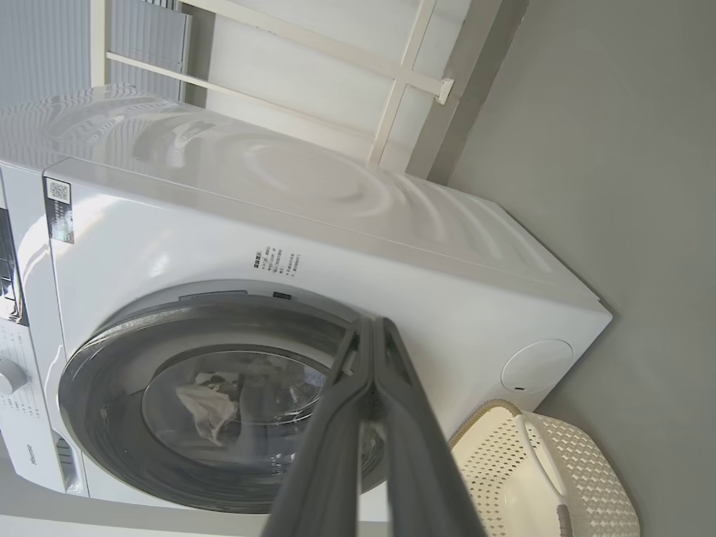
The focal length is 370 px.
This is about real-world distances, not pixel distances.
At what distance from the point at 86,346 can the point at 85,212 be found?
14.2 centimetres

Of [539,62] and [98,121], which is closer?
[98,121]

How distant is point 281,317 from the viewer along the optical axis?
1.229ft

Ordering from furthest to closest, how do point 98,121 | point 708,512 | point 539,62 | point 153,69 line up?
point 153,69
point 539,62
point 98,121
point 708,512

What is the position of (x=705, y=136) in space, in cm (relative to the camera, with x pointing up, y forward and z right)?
(15.7, 41.2, 41.4)

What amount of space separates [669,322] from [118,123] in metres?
0.71

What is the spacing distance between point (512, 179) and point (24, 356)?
870 millimetres

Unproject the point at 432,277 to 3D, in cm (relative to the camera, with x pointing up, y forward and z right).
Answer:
(-1.1, 41.4, 8.4)

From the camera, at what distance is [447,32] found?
1043 mm

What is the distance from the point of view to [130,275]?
1.232 ft

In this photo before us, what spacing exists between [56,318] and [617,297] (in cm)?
69.4

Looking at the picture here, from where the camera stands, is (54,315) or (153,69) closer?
(54,315)

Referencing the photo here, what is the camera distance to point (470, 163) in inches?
39.57

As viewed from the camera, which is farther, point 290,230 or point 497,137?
point 497,137

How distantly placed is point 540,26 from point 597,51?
0.861 ft

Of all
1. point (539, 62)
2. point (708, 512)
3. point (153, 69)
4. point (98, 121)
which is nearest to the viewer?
point (708, 512)

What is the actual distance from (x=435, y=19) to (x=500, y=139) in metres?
0.44

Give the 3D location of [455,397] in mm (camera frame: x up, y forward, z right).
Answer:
(-192, 538, 144)

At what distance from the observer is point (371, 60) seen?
0.99 m

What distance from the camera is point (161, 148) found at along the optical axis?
43.4 cm

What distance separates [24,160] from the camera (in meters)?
0.32

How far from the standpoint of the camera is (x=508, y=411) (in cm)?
53.5

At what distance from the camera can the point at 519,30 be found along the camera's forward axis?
0.89 m
